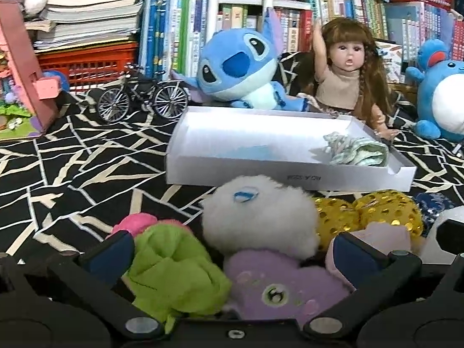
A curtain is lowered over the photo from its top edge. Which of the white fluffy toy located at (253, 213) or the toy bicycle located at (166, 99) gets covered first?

the toy bicycle

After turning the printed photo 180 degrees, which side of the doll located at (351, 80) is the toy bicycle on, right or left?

right

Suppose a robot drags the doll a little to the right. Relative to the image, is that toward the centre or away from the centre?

away from the centre

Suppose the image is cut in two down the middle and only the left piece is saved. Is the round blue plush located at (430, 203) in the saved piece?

no

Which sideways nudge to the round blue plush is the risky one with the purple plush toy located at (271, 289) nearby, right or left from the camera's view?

left

